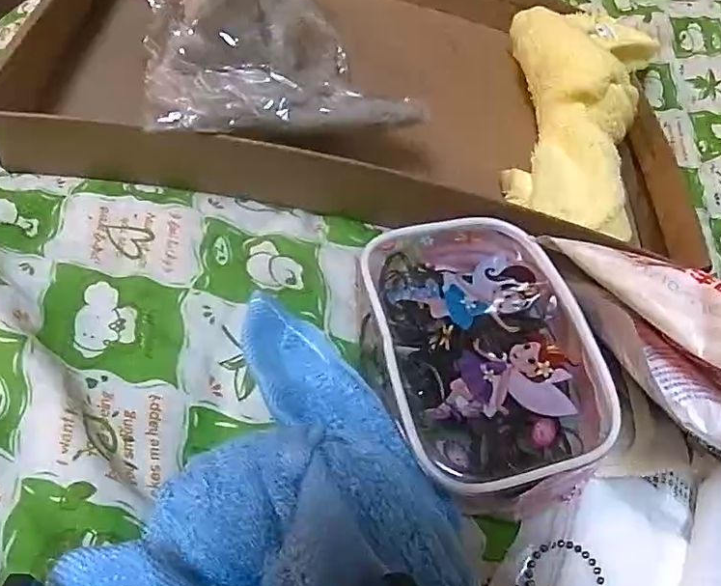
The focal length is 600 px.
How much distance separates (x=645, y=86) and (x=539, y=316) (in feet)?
0.857

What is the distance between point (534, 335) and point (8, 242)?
17.6cm

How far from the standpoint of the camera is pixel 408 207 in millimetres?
224

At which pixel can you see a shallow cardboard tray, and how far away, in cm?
(83, 123), 18.6 cm

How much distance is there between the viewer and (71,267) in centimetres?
17.8

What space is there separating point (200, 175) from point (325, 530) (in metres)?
0.144

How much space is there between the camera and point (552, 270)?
0.203 m

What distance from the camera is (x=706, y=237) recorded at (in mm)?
311

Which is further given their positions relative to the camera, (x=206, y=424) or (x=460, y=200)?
(x=460, y=200)

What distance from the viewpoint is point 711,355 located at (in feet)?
0.532

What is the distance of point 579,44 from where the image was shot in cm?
27.5

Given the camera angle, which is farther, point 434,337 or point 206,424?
point 434,337

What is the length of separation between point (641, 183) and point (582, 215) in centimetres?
8.8

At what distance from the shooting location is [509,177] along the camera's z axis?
257 millimetres

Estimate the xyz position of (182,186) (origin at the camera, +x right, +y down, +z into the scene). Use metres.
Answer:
(-0.065, -0.042, 0.219)

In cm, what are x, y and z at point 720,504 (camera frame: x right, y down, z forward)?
(14.9, 7.0, 19.6)

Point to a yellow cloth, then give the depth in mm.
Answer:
(574, 115), 268 mm

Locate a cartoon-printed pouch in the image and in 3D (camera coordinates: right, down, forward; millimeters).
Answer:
[487, 355], at (40, 18, 183)

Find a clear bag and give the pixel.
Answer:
(237,47)

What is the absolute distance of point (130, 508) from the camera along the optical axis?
136mm
